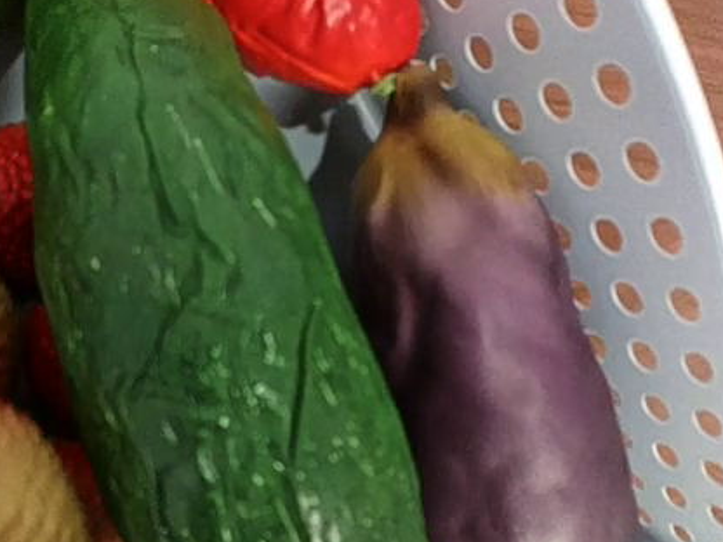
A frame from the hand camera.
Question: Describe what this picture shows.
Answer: Several fruits and vegetables, or lookalikes of them, including a long green one and a purple eggplant, sit in a pale grey basket with holes.

Question: Need depth of the long green pepper @ column 228, row 377 from the camera. Reply in plain English.
Answer: 2.3 in from the camera.

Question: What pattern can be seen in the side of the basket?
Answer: It has rows of round holes.

Question: Is the point at column 306, row 254 farther from the camera than the point at column 692, row 447, or is it the other way around? Reply in plain English.
Answer: The point at column 692, row 447 lies farther out.

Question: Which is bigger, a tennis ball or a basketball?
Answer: A basketball

Question: how far is it the long green pepper @ column 228, row 377 to the purple eggplant @ column 504, row 429
Reply in plain English.
Answer: The distance is about 2.4 in.

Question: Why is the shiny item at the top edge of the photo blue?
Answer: It isn't blue; it's red.

Question: Compare the depth of the point at column 515, row 528 and the point at column 145, row 61. Which is farther? Reply in plain English.
Answer: The more distant is the point at column 515, row 528.

